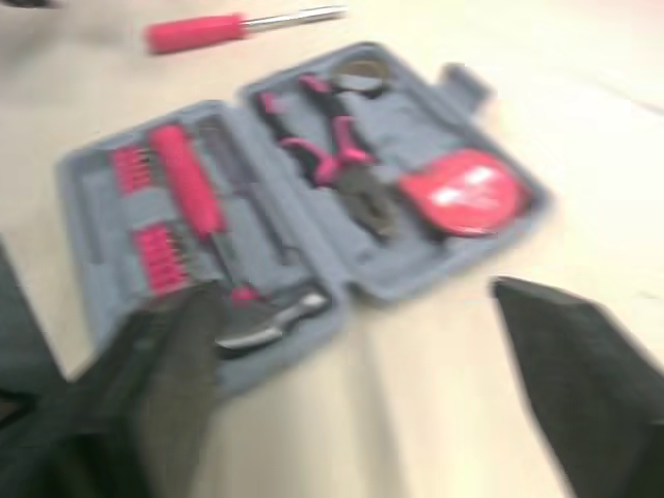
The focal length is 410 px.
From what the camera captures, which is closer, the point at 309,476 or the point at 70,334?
the point at 309,476

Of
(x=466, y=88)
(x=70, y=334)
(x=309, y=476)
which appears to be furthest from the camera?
(x=466, y=88)

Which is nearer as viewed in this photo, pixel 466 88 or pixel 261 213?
pixel 261 213

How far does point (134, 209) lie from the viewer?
24.7cm

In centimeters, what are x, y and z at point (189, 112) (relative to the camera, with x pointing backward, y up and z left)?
(-28.4, 9.5, 9.9)

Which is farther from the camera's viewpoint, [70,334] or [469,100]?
[469,100]

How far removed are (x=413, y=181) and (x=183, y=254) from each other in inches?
5.61

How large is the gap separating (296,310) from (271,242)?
4.3 cm

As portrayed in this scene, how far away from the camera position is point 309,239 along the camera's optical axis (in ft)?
0.73

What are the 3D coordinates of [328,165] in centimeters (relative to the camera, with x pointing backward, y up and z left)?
(-25.3, 5.2, 0.2)

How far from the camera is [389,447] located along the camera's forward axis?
19.5cm

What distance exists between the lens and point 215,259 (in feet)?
0.75

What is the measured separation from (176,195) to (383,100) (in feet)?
0.55

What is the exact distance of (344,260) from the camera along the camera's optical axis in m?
0.23

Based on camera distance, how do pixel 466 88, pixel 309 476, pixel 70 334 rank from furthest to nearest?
pixel 466 88, pixel 70 334, pixel 309 476

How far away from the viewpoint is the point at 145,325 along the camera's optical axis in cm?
7.1

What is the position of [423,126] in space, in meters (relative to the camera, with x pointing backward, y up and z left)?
(-0.291, 0.088, -0.066)

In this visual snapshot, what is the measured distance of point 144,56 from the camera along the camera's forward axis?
385 mm

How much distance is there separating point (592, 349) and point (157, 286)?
19.8 cm

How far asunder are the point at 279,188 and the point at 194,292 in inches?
6.41

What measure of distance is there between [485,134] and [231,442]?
0.793 feet

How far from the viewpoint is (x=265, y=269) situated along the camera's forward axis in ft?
0.73

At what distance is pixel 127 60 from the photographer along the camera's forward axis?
1.257 ft
